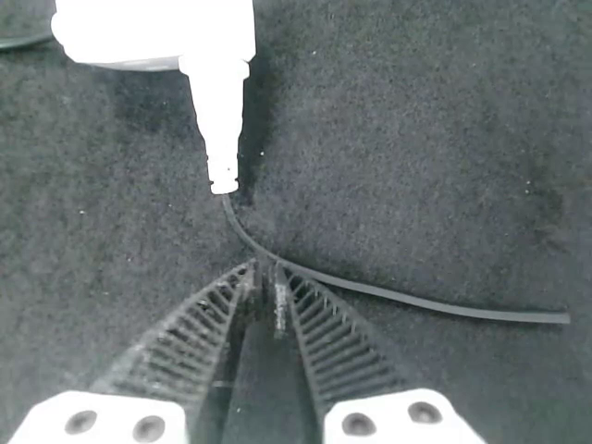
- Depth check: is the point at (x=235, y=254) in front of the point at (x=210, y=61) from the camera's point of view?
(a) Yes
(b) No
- b
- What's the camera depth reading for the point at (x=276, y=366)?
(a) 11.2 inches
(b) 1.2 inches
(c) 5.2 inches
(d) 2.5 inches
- c
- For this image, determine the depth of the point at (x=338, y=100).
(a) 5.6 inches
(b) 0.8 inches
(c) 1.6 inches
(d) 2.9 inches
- a
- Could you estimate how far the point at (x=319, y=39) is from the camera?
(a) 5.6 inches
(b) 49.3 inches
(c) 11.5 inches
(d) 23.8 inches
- a
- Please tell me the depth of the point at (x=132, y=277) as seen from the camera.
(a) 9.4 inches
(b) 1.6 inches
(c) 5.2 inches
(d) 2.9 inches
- c
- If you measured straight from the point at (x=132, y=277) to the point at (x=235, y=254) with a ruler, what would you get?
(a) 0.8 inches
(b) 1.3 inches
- b
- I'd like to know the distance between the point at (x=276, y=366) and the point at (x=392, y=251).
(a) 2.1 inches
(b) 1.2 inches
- a
